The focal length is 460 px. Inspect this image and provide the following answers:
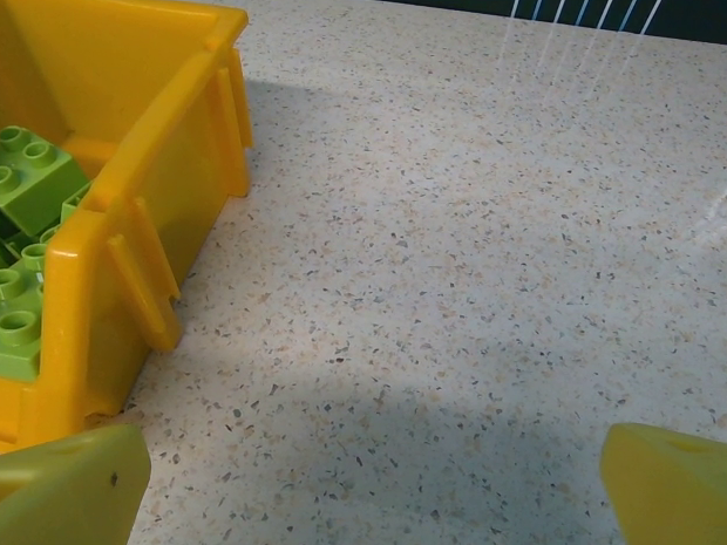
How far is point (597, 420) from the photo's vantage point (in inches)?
6.81

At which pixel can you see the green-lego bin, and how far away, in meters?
[141, 215], 0.132 meters

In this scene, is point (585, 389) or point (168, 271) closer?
point (168, 271)

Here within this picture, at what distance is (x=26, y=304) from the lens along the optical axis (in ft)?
0.438

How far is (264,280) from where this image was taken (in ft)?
0.674

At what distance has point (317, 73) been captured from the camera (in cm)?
31.7

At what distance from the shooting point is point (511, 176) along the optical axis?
10.23 inches

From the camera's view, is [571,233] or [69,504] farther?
[571,233]

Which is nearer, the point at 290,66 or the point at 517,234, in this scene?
the point at 517,234

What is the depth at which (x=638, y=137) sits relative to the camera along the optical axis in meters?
0.292

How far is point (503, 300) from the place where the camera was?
0.206 metres

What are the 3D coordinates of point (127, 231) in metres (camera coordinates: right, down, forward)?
(-0.068, -0.012, 0.131)

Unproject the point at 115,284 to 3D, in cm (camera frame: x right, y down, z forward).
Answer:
(-7.4, 0.4, 13.7)

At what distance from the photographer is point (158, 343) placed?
17.0 centimetres

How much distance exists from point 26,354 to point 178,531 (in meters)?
0.072

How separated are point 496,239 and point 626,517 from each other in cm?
15.8

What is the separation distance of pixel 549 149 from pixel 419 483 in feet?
0.698

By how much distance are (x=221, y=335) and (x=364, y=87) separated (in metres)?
0.202
